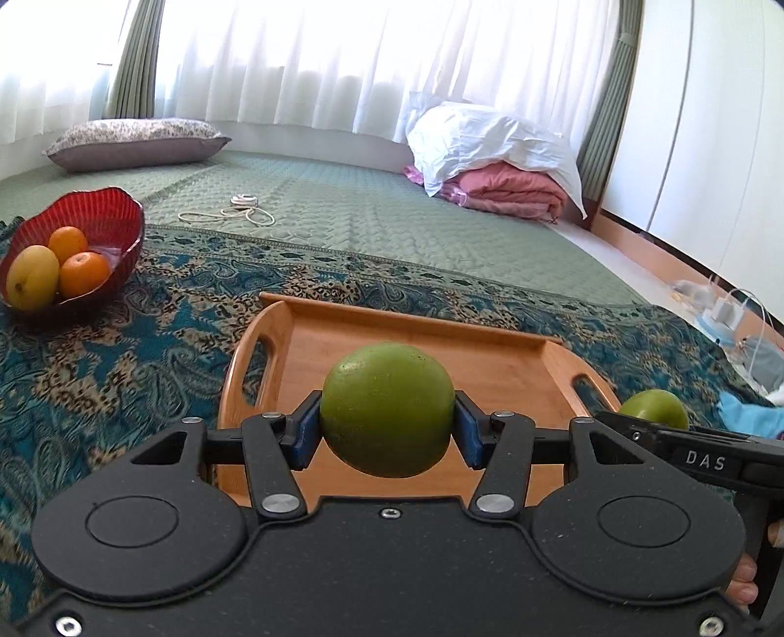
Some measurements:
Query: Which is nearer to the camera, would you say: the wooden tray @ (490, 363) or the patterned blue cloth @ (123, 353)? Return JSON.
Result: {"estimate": "patterned blue cloth"}
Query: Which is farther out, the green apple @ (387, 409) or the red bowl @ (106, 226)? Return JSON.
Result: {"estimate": "red bowl"}
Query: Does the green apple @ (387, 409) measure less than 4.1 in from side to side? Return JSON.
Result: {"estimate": true}
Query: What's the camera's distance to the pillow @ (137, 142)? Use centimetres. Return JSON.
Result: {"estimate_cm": 88.6}
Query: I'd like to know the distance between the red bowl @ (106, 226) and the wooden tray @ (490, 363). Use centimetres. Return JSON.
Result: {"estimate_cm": 52.0}
